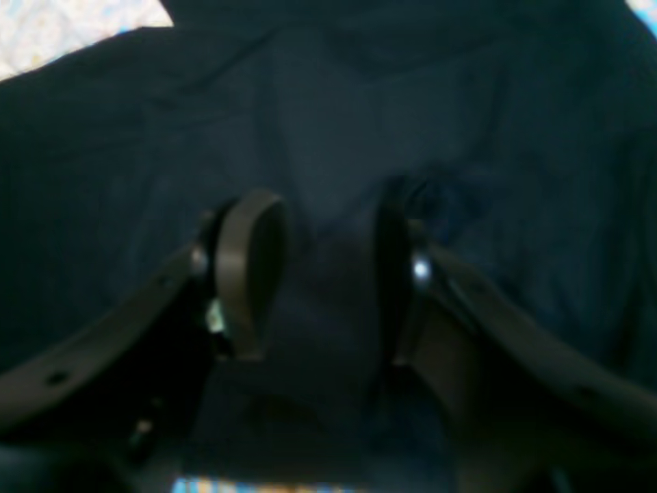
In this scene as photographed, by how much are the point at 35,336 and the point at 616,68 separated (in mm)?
457

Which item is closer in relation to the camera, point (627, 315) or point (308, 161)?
point (627, 315)

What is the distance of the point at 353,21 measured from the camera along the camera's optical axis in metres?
0.263

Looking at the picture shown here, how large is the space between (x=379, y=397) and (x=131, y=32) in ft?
1.223

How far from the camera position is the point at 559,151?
0.682 ft

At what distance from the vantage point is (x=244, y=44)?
29.2 cm

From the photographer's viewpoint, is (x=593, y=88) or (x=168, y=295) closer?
(x=168, y=295)

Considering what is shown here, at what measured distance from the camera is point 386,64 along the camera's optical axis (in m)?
0.251

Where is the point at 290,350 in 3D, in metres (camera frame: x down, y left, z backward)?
(0.067, 0.024, -0.239)

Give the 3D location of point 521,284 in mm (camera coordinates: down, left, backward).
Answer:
(20, -103, -204)

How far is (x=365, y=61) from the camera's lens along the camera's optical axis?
256 millimetres

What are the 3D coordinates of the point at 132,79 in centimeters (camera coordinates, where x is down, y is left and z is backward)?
(-14.8, 17.4, -32.6)

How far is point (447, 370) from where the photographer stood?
0.084 meters

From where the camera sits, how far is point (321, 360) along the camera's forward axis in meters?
0.232

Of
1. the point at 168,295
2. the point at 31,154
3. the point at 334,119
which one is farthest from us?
the point at 31,154

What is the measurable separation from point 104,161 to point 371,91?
23.4cm

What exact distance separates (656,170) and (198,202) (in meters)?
0.279

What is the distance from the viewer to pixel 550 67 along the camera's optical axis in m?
0.217

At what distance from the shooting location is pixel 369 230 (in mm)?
235

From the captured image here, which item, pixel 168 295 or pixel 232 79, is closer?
pixel 168 295

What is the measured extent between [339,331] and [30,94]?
39.6 cm

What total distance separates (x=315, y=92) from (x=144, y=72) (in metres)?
0.167

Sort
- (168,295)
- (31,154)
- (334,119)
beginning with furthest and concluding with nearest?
(31,154)
(334,119)
(168,295)
